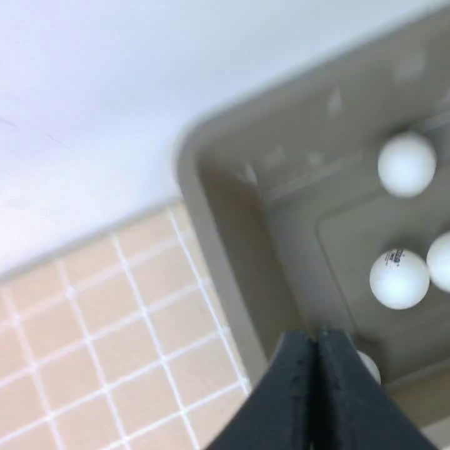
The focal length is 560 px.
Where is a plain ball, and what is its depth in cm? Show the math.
Position in the image: (407, 160)
Endpoints: (407, 132), (407, 197)
Apparent span = 197 - 132 = 65 px
Real span: about 4.6 cm
Distance = focal length * real span / apparent span = 560 * 4.6 / 65 = 39.6 cm
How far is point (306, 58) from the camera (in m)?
0.33
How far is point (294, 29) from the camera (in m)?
0.30
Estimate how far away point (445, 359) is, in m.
0.40
